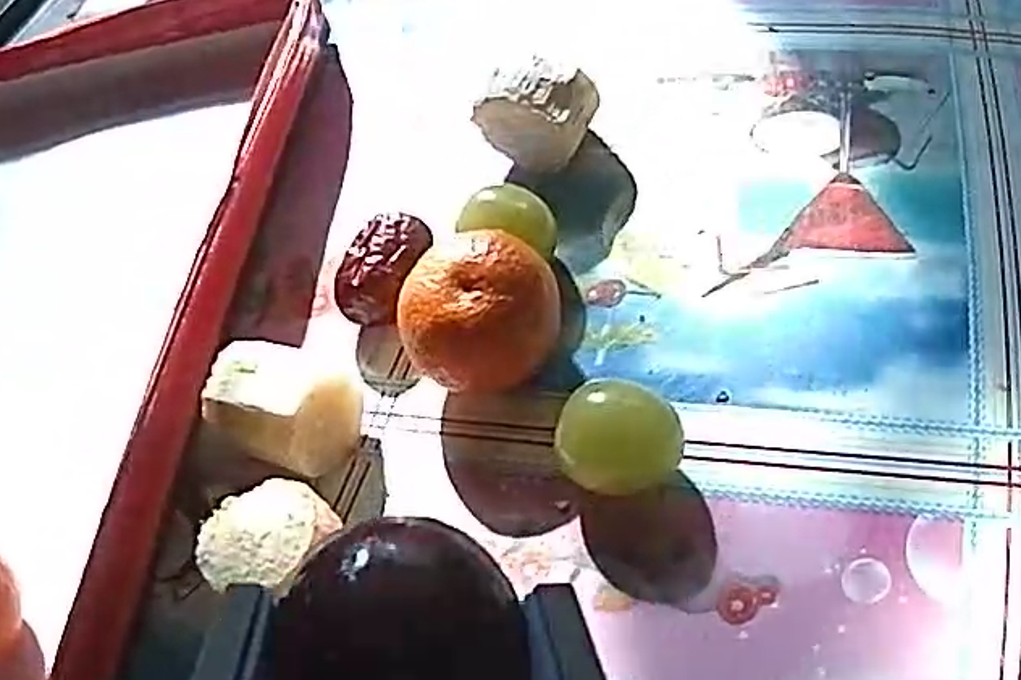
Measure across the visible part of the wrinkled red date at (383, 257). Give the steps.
Physical size: about 3.0 cm
Opposite edges: (351, 319), (406, 215)
Size in pixels = sqrt((406 - 351)^2 + (319 - 215)^2) = 118 px
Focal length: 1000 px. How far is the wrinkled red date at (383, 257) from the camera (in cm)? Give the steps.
Distance = focal length * physical size / size in pixels = 1000 * 3.0 / 118 = 25.4 cm
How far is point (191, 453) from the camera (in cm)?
24.7
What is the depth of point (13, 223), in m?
0.346
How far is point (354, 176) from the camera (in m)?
0.297
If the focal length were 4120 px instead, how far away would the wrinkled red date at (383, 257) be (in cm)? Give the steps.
Distance = focal length * physical size / size in pixels = 4120 * 3.0 / 118 = 104.7 cm
